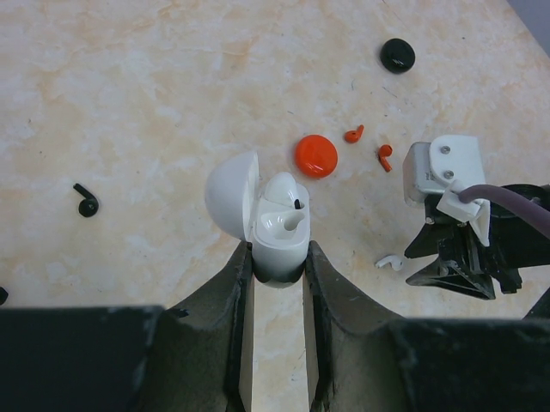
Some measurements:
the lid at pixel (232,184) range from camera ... 11.9 centimeters
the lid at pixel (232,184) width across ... 1.8 centimeters
